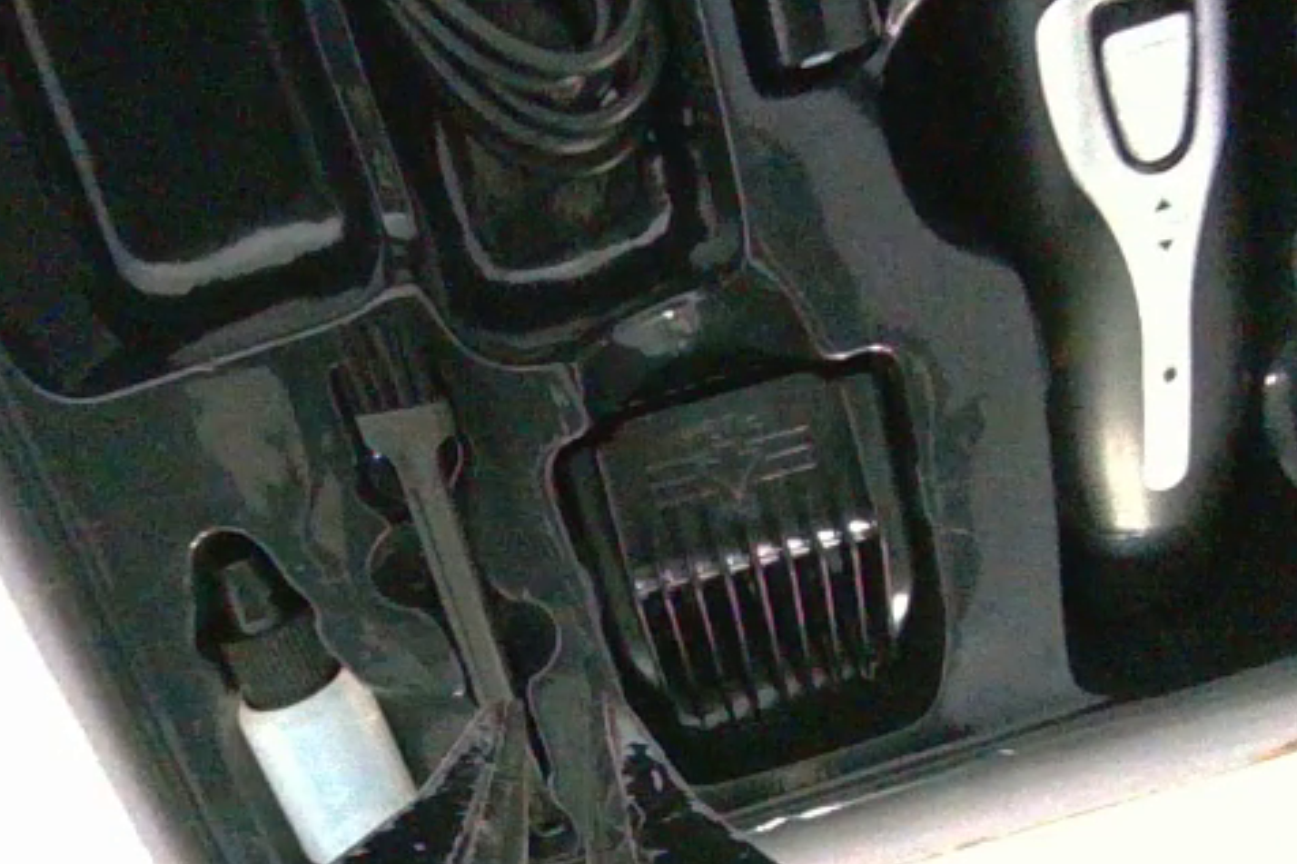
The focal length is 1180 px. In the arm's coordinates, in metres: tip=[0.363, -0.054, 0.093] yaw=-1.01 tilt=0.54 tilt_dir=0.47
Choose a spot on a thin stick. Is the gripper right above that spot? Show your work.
Thin stick: at (426, 491)
Spot straight below the gripper: (546, 637)
Gap right in the picture ≈ -0.017 m
Gap up in the picture ≈ 0.024 m
Picture right, in the arm's axes = (cos(yaw), sin(yaw)) = (cos(-1.01), sin(-1.01)) = (0.532, -0.847)
Picture up, in the arm's axes = (-sin(yaw), cos(yaw)) = (0.847, 0.532)
Move = gap right × picture right + gap up × picture up = -0.017 × (0.532, -0.847) + 0.024 × (0.847, 0.532) = (0.011, 0.027) m
Target = tip + move = (0.363, -0.054) + (0.011, 0.027) = (0.374, -0.027) m
Length of the move = √(0.011² + 0.027²) = 0.029 m
Lined up (within 0.02 m)? 0.029 ≥ 0.02, so no
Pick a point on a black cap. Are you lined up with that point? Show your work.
Black cap: at (276, 658)
Spot straight below the gripper: (546, 637)
Gap right in the picture ≈ -0.041 m
Gap up in the picture ≈ -0.003 m
Picture right, in the arm's axes = (cos(yaw), sin(yaw)) = (cos(-1.01), sin(-1.01)) = (0.532, -0.847)
Picture up, in the arm's axes = (-sin(yaw), cos(yaw)) = (0.847, 0.532)
Move = gap right × picture right + gap up × picture up = -0.041 × (0.532, -0.847) + (-0.003) × (0.847, 0.532) = (-0.024, 0.033) m
Target = tip + move = (0.363, -0.054) + (-0.024, 0.033) = (0.339, -0.021) m
Length of the move = √((-0.024)² + 0.033²) = 0.041 m
Lined up (within 0.02 m)? 0.041 ≥ 0.02, so no
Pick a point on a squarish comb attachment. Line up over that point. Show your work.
Squarish comb attachment: at (758, 573)
Spot straight below the gripper: (546, 637)
Gap right in the picture ≈ 0.033 m
Gap up in the picture ≈ 0.008 m
Picture right, in the arm's axes = (cos(yaw), sin(yaw)) = (cos(-1.01), sin(-1.01)) = (0.532, -0.847)
Picture up, in the arm's axes = (-sin(yaw), cos(yaw)) = (0.847, 0.532)
Move = gap right × picture right + gap up × picture up = 0.033 × (0.532, -0.847) + 0.008 × (0.847, 0.532) = (0.024, -0.024) m
Target = tip + move = (0.363, -0.054) + (0.024, -0.024) = (0.387, -0.078) m
Length of the move = √(0.024² + (-0.024)²) = 0.034 m
Already lined up (within 0.02 m)? 0.034 ≥ 0.02, so no
